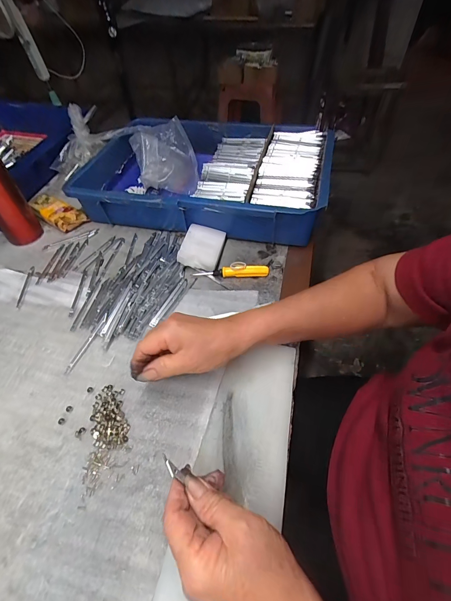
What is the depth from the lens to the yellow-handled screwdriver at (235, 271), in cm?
46.3
